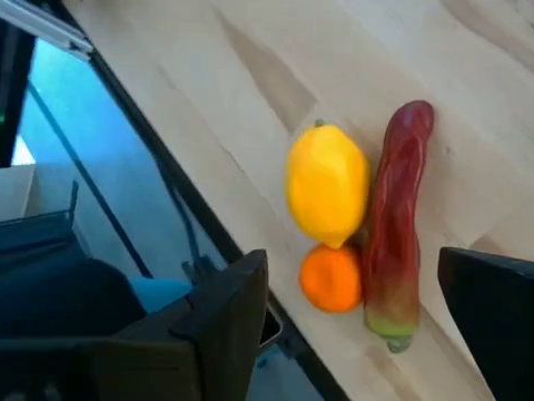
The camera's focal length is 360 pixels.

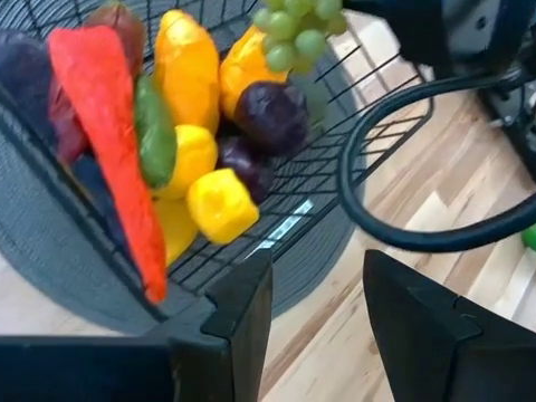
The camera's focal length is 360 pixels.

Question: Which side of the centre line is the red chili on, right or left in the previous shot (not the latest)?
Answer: right

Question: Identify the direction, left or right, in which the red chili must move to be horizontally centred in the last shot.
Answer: right

